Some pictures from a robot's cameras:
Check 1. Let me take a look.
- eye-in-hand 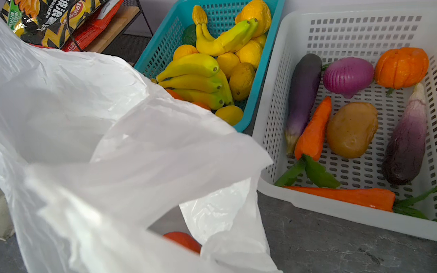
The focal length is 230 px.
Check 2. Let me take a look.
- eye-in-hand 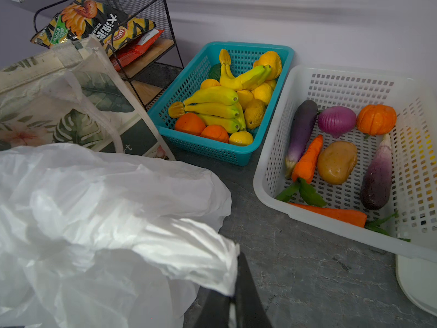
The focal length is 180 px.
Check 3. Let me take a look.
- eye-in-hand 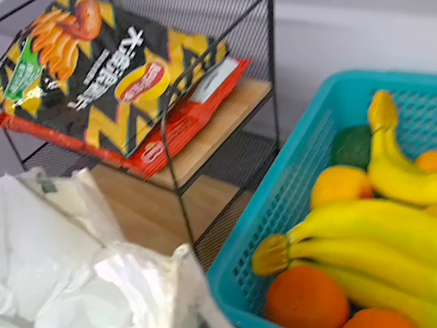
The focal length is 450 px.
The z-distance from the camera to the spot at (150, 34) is 49.0 centimetres.
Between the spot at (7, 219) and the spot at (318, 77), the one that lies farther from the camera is the spot at (318, 77).
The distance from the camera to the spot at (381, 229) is 41.2 centimetres.
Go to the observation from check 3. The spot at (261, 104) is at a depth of 46.5 centimetres.
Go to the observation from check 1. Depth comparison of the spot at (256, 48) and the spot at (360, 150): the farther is the spot at (256, 48).
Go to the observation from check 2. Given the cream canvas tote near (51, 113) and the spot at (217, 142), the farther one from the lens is the spot at (217, 142).
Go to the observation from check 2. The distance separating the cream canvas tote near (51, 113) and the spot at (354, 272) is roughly 48.0 centimetres.
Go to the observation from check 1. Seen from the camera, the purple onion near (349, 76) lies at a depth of 39.9 centimetres.
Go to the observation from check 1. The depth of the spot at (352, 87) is 40.4 centimetres.
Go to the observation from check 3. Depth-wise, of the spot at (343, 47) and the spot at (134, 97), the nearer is the spot at (134, 97).
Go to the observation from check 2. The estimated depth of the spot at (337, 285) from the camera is 27.9 centimetres.
